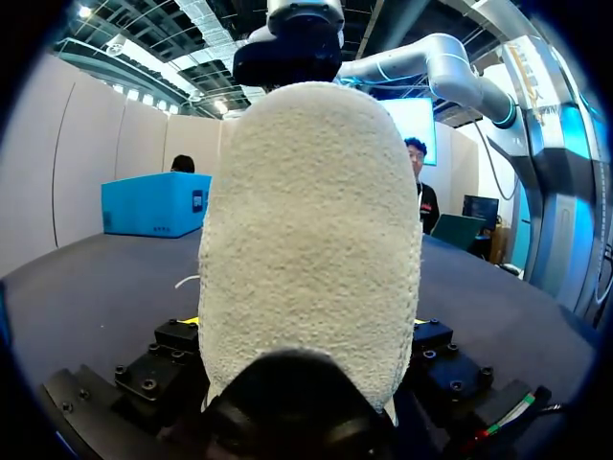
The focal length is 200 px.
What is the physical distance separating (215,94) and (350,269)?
6.092 meters

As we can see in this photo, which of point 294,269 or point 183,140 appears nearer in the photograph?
point 294,269

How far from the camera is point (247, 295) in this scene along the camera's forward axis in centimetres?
4.7

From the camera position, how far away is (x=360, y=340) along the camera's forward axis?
45 mm

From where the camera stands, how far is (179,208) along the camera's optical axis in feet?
1.237

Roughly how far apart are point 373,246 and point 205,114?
619.8 cm

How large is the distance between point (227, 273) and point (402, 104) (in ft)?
6.853

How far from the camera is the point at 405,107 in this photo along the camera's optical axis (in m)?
1.446

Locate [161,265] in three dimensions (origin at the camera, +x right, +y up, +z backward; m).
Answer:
(-0.201, -0.044, -0.230)

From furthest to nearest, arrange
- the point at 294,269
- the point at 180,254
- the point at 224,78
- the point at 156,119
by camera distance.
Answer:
the point at 224,78 > the point at 156,119 > the point at 180,254 > the point at 294,269

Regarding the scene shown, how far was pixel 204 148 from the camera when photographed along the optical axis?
2324mm

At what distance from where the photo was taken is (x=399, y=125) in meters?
1.533

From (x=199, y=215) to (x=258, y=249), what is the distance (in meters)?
0.505

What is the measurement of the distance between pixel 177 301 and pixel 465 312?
0.283 m

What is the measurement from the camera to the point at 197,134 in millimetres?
2185

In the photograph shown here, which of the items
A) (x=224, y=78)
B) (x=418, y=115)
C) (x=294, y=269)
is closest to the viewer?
(x=294, y=269)

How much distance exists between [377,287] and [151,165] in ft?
8.467

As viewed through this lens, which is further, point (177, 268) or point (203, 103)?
point (203, 103)

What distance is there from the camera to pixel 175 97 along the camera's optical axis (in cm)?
353.9

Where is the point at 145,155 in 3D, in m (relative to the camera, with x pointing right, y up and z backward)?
(-1.755, 0.866, -1.586)

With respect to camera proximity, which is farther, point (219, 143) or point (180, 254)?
point (219, 143)

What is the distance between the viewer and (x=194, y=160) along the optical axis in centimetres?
227.6

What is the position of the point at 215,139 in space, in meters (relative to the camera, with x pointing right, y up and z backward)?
(-1.248, 1.322, -2.401)
